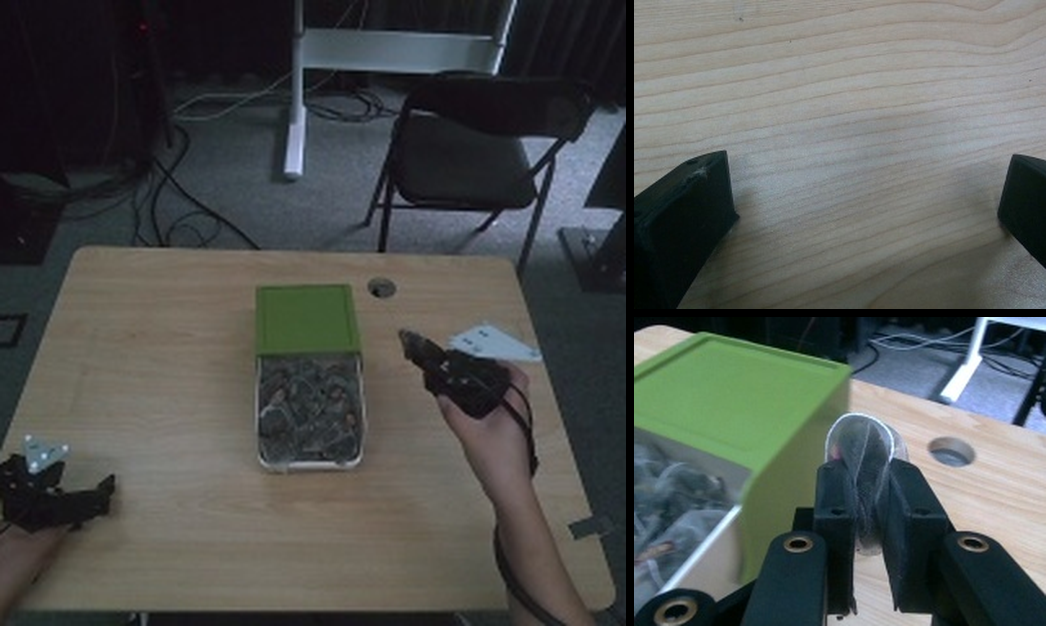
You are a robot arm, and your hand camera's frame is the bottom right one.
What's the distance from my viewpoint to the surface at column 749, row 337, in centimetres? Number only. 159.5
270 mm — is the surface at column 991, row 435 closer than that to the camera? no
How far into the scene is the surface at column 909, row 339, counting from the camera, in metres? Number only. 2.052
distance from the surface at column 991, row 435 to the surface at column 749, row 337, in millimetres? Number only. 1438
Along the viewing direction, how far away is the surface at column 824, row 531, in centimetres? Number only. 7.8
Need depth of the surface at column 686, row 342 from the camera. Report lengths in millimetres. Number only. 273
